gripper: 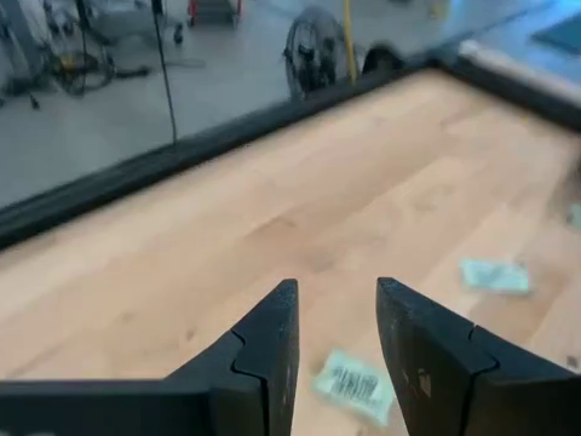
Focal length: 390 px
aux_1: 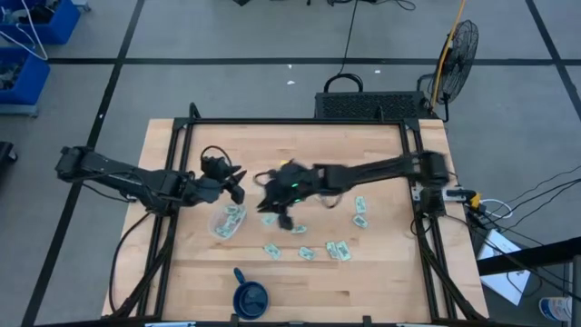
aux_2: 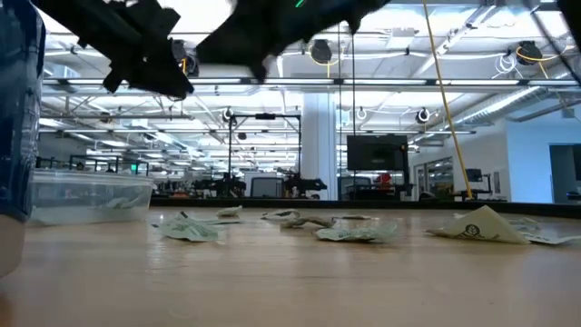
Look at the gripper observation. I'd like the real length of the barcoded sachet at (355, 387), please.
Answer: roughly 54 mm
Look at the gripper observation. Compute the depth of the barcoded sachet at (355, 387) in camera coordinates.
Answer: roughly 277 mm
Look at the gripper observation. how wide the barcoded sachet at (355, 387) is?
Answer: roughly 34 mm
